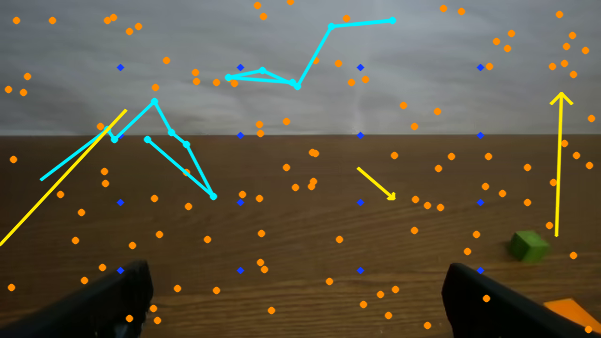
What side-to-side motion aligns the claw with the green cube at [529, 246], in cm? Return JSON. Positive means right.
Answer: {"right_cm": 26.4}
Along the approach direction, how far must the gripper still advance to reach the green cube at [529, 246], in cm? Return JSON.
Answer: {"value_cm": 22.4}
